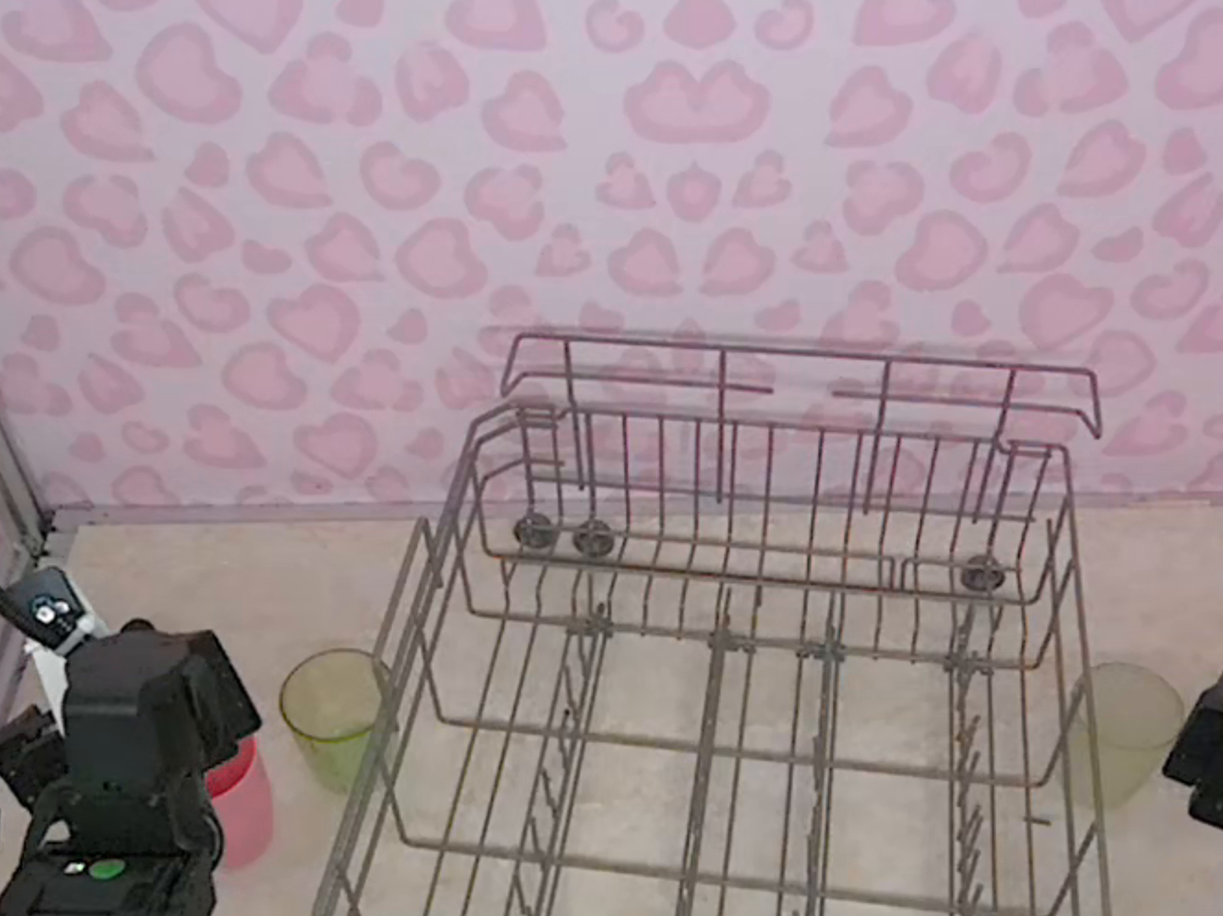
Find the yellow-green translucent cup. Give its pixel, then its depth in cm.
(335, 739), 98.0 cm
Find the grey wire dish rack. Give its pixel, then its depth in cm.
(721, 702), 105.2 cm
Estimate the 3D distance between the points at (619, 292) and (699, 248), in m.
0.074
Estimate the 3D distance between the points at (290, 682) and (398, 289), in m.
0.327
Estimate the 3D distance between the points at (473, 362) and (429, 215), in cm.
13.8
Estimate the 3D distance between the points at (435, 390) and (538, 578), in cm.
19.3
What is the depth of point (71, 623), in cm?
69.9
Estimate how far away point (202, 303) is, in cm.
110.4
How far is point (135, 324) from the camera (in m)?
1.116
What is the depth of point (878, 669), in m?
1.082
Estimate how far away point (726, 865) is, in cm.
96.9
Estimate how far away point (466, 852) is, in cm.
98.2
